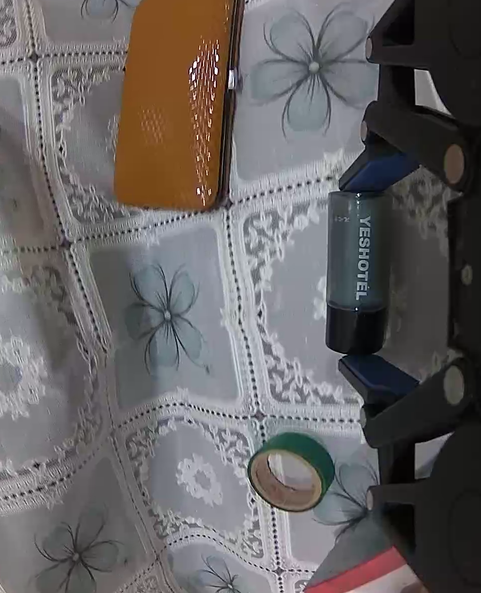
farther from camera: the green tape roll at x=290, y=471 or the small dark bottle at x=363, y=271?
the green tape roll
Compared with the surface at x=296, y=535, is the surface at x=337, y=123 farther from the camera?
no
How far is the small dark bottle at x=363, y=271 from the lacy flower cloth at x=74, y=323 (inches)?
6.3 inches
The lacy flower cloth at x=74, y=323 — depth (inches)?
8.1 inches
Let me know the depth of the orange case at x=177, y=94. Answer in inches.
7.8 inches
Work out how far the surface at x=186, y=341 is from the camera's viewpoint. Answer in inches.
9.9 inches
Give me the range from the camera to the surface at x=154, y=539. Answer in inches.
9.6 inches
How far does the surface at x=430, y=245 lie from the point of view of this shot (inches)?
6.0 inches
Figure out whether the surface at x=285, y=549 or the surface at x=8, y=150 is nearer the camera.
the surface at x=8, y=150
